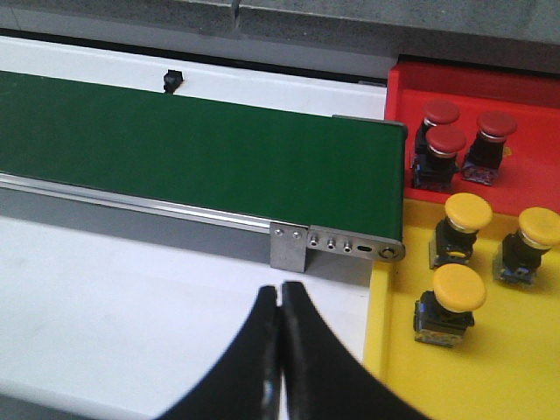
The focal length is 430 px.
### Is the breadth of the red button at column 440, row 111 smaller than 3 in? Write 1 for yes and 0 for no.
1

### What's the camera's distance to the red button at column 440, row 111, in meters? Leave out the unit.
0.449

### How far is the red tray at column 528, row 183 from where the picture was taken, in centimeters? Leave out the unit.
48.5

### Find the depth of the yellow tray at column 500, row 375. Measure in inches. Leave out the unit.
13.6

